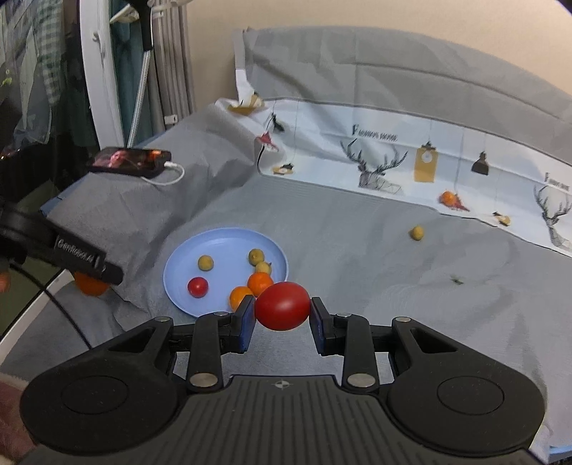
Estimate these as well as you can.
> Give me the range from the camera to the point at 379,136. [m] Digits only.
0.644
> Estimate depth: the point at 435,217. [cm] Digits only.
54.5
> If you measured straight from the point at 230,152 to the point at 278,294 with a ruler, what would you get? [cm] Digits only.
47.9
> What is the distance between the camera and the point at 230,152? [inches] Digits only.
21.4
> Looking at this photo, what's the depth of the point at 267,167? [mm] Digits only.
715
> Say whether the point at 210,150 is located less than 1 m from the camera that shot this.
yes
